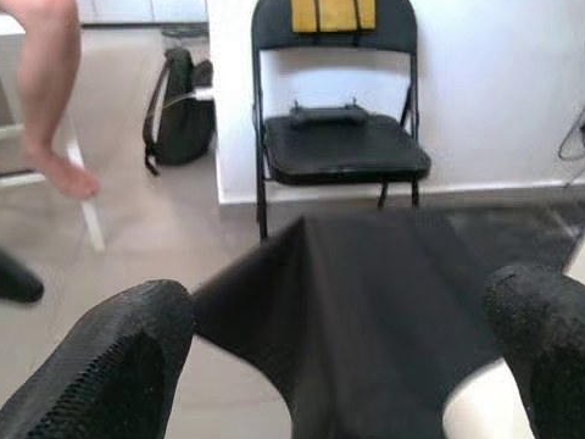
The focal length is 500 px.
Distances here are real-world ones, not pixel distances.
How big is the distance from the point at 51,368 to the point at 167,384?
0.90 inches

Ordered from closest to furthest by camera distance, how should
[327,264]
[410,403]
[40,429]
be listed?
[40,429] → [410,403] → [327,264]

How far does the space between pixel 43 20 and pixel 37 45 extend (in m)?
0.07

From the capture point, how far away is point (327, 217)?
347 millimetres

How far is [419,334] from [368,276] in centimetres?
5.3

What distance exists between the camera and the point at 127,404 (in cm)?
7.2

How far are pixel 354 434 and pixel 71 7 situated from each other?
1290 mm

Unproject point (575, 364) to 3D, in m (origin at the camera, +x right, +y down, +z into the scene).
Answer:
(0.042, 0.021, 0.071)

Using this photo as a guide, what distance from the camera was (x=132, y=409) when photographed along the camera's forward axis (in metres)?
0.07

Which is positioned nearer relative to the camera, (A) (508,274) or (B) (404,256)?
(A) (508,274)

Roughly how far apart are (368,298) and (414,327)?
0.105ft

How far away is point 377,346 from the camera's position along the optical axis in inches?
9.67

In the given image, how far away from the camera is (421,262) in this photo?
0.30 metres

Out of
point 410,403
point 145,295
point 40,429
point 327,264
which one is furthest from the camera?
point 327,264

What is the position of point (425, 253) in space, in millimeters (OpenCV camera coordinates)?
(85, 22, 311)

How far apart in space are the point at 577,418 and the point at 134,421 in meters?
0.07

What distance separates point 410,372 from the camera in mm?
232

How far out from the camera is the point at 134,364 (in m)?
0.07

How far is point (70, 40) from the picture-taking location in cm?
124.1

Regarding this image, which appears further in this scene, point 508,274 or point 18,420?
point 508,274

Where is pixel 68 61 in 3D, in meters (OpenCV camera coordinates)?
(-0.565, -0.398, 1.273)

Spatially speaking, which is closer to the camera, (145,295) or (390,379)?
(145,295)

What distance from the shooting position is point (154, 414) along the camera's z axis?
0.08 m
